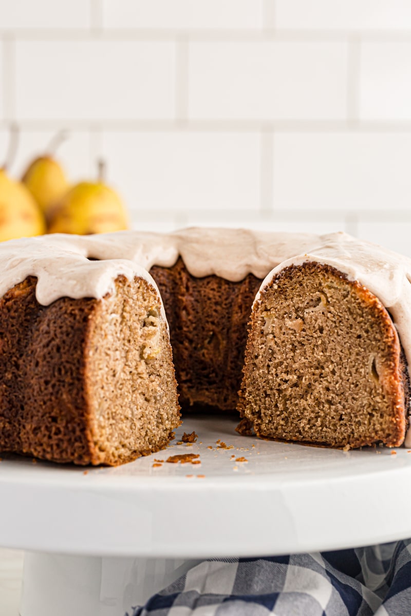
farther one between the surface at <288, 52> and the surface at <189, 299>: the surface at <288, 52>
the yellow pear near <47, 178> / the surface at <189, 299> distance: 27.0 cm
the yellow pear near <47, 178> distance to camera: 88.7 cm
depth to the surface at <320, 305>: 59.8 cm
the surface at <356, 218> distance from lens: 98.4 cm
